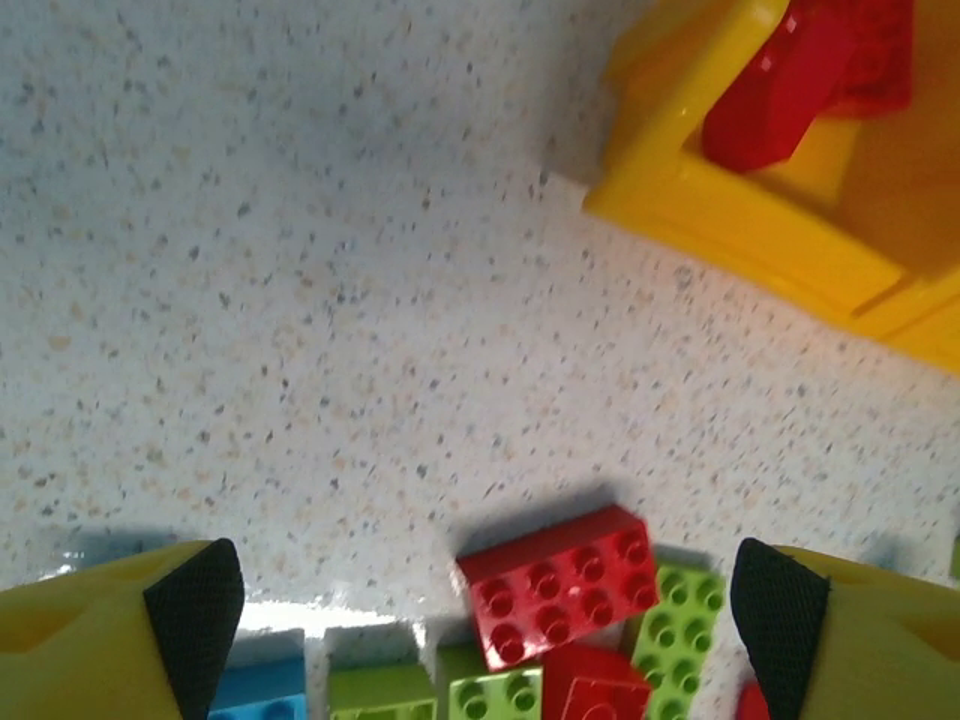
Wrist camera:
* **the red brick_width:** 4 centimetres.
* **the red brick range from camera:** 19 centimetres.
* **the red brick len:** 6 centimetres.
